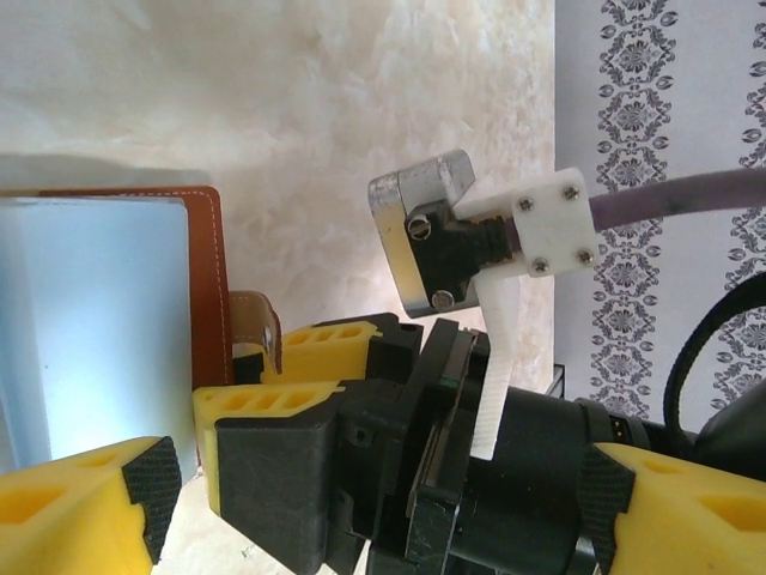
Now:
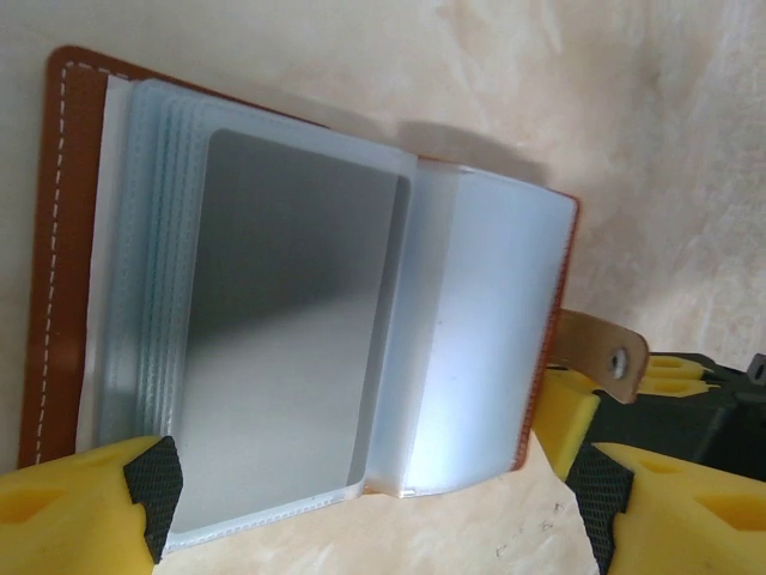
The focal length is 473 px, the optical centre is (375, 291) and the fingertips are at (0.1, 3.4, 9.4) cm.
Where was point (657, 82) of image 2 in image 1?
[319, 44]
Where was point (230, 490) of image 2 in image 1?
out of view
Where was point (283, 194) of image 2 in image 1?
out of view
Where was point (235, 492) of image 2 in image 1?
out of view
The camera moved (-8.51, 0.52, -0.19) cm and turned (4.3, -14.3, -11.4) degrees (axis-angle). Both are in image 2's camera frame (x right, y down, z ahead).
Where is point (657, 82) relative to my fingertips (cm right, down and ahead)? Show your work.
In image 1: (319, 44)
Lens distortion: small
Without the rotation = (319, 44) rotated by (-4.3, 14.3, 11.4) degrees = (482, 90)
Parallax in x = 482 - 657 = -175 px
Pixels from centre = 482 - 375 = 107 px
Depth = (focal length * move right - pixels from centre * move ahead) / parallax = (473 * (-8.51) - 107 * (-0.19)) / (-175) = (-4025.23 - (-20.33)) / (-175) = -4004.9 / (-175) = 22.9 cm
Right of the camera: about 13.9 cm
Down from the camera: about -10.3 cm
Offset = (right, down, depth) - fingertips = (13.9, -10.3, 22.9) - (0.1, 3.4, 9.4) = (13.8, -13.7, 13.5) cm
Would the fingertips close on that exact spot? no
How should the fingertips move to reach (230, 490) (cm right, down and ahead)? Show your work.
In image 1: out of view, so can't triangulate
Depth by eye: about 10.7 cm
Right of the camera = (x - centre x) * depth / focal length = (230 - 375) * 10.7 / 473 = -3.3 cm
Down from the camera = (y - centre y) * depth / focal length = (490 - 291) * 10.7 / 473 = 4.5 cm
Offset = (right, down, depth) - fingertips = (-3.3, 4.5, 10.7) - (0.1, 3.4, 9.4) = (-3.4, 1.1, 1.3) cm
Would the fingertips close on that exact spot? maybe
